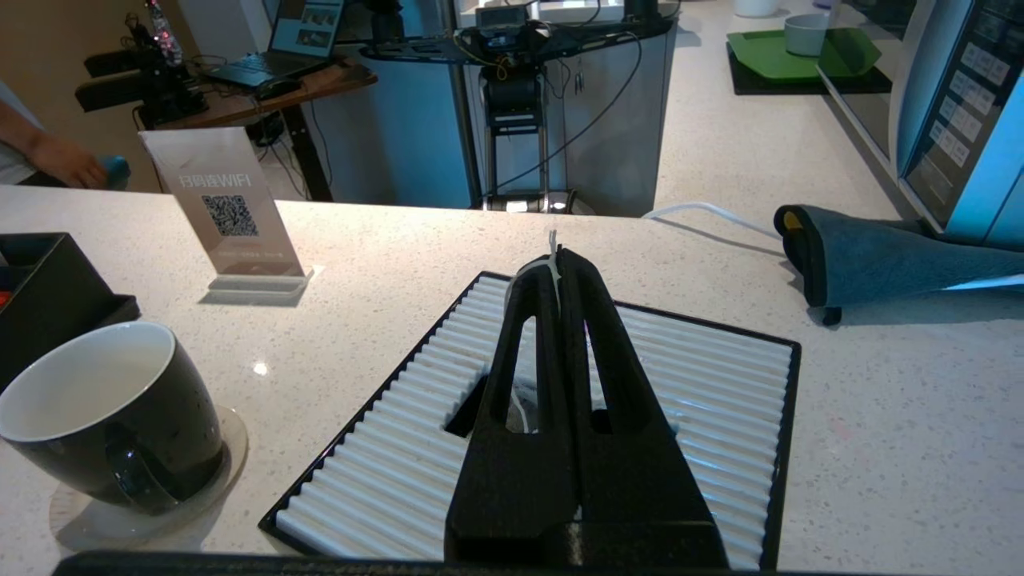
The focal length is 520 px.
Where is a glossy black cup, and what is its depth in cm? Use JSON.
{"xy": [108, 417], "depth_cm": 26.5}
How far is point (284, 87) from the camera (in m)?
1.190
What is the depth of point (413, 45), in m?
1.261
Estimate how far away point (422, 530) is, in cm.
14.2
